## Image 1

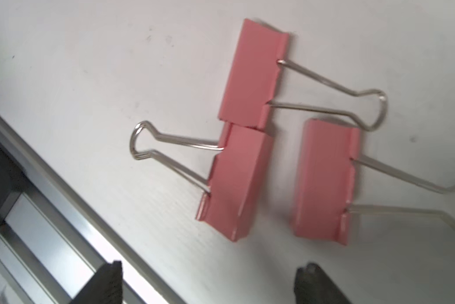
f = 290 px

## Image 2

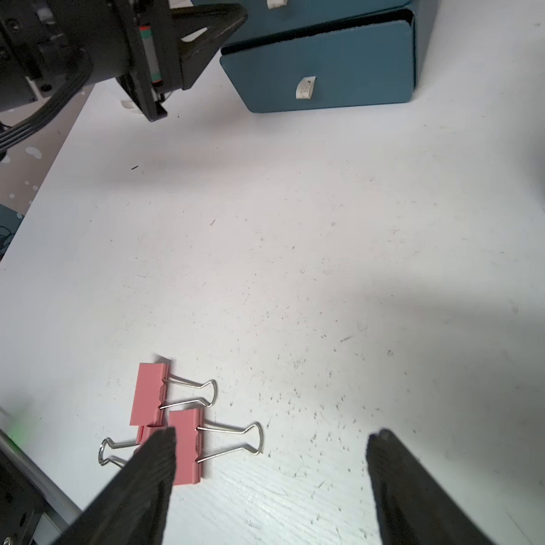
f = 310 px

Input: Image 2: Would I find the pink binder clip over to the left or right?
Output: left
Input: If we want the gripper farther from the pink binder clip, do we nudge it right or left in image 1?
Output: left
